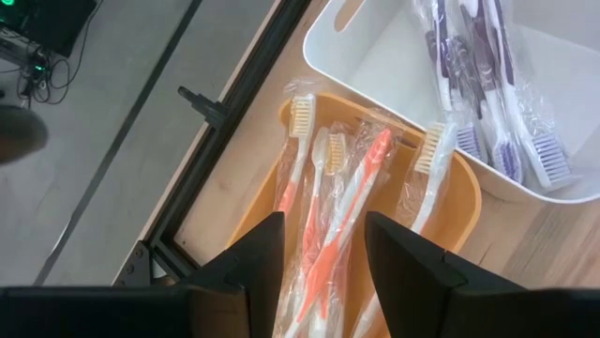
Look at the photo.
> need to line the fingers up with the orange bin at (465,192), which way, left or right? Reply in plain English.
Compared with the jaws, the orange bin at (465,192) is off to the right.
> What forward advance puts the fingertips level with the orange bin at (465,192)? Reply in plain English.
Depth-wise, along the approach, the orange bin at (465,192) lies in front of the fingers by 53 mm.
